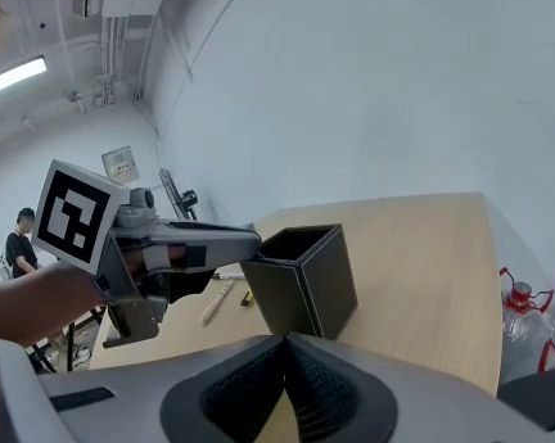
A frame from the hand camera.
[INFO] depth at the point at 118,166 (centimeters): 244.8
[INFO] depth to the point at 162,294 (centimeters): 16.6
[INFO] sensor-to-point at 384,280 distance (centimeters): 25.7
